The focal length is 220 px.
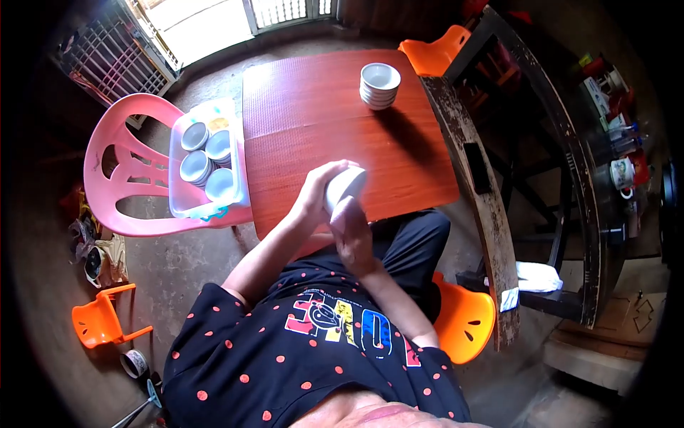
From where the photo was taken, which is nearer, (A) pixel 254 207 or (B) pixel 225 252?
(A) pixel 254 207

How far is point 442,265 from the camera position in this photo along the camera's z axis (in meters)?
1.161

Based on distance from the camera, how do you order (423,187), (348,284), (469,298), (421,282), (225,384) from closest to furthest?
1. (225,384)
2. (348,284)
3. (421,282)
4. (423,187)
5. (469,298)

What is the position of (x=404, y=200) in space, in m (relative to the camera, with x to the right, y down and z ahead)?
(0.164, -0.032, 0.558)

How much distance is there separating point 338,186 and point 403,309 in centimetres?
26.7

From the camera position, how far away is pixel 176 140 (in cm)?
50.2

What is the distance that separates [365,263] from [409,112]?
476 millimetres

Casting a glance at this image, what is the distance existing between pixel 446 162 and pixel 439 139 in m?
0.073

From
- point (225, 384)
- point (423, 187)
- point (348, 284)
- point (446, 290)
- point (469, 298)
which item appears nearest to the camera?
point (225, 384)

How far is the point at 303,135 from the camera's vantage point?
57.3 cm

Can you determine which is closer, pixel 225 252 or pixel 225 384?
pixel 225 384

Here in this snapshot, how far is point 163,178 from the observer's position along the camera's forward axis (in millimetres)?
532

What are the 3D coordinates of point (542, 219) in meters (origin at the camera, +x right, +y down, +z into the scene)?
(1.317, 0.047, 0.986)

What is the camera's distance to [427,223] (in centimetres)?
55.8

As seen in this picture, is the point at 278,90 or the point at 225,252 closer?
the point at 278,90

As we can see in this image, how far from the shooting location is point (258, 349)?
0.634ft

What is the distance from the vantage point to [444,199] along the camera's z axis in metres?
0.575

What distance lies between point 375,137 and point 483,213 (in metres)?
0.435

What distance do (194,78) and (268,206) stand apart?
1.488 m

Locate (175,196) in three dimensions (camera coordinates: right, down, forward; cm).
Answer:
(-46.6, -4.4, 48.0)

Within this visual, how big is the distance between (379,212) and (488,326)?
1.948 ft

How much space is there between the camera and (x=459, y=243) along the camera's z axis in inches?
44.63

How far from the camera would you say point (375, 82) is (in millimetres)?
480
